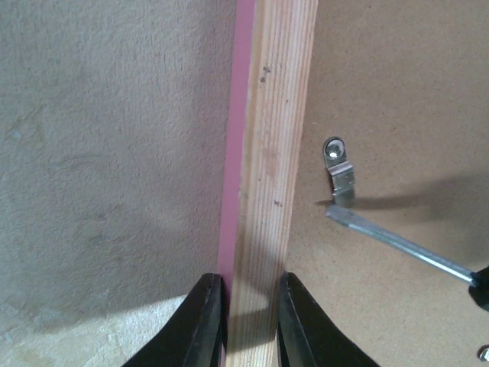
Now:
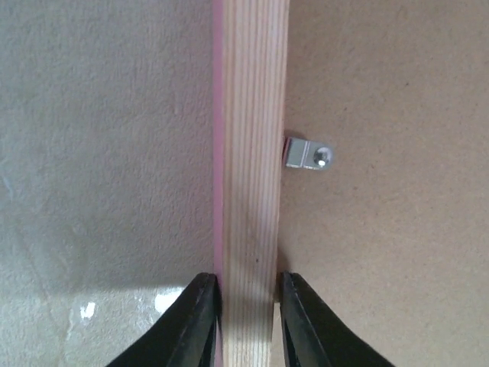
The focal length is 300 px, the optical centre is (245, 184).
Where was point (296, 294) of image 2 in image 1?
on the gripper
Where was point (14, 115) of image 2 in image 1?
out of view
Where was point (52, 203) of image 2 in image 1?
out of view
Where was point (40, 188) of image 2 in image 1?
out of view
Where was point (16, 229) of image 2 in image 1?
out of view
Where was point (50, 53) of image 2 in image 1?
out of view
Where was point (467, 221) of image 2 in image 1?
out of view
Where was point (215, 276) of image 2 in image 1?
on the gripper
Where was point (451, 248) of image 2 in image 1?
out of view
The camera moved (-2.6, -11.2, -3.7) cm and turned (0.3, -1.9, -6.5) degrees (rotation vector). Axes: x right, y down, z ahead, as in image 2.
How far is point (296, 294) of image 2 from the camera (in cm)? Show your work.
Same point in image 1: it moves with the camera, so can't triangulate
Depth by eye ≈ 7.5 cm
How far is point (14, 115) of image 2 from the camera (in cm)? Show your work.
Same point in image 1: out of view, so can't triangulate
Depth by eye ≈ 7.7 cm
